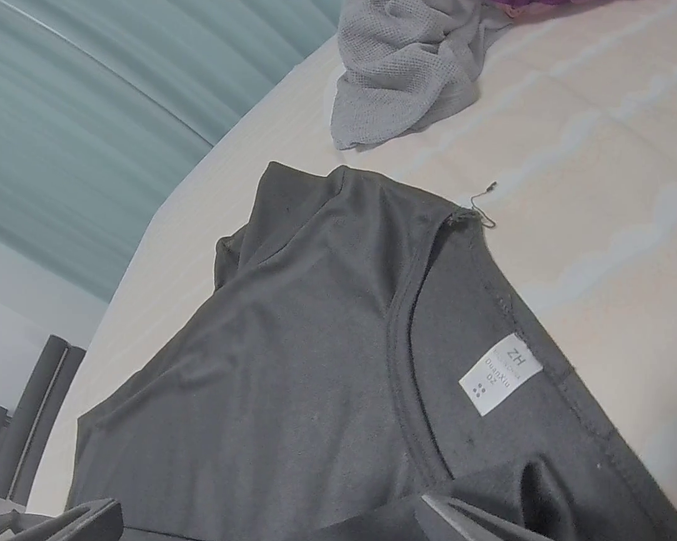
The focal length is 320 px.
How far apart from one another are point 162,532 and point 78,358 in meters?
2.342

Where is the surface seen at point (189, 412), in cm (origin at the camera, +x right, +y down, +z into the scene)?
(-12.6, 12.1, 24.0)

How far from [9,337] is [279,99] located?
227.2 cm

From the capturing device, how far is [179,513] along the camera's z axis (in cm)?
16.6

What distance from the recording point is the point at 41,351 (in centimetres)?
158.5

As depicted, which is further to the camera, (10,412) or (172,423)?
(10,412)

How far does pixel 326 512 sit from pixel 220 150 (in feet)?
3.539

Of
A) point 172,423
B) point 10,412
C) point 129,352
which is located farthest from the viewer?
point 10,412

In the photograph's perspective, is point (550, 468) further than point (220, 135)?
No

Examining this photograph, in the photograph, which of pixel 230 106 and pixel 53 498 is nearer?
pixel 53 498

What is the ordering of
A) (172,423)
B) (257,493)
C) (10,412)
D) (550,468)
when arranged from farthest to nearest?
(10,412)
(172,423)
(257,493)
(550,468)

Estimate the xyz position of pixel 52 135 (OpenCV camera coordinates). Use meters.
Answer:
(-1.420, -0.810, 1.269)

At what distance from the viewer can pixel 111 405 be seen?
0.364 meters

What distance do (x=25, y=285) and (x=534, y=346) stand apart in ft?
8.922

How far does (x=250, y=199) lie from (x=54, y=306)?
2.320m

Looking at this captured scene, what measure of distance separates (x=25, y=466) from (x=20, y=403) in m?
0.416

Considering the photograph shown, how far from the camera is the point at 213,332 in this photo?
0.289m

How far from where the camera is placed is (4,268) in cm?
153.2

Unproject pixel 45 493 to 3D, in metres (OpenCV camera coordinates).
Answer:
(-0.593, 0.441, 0.382)

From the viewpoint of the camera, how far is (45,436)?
1308 mm

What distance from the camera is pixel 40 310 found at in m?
1.673

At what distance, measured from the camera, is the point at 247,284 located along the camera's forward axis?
0.296m

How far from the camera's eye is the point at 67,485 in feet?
1.088
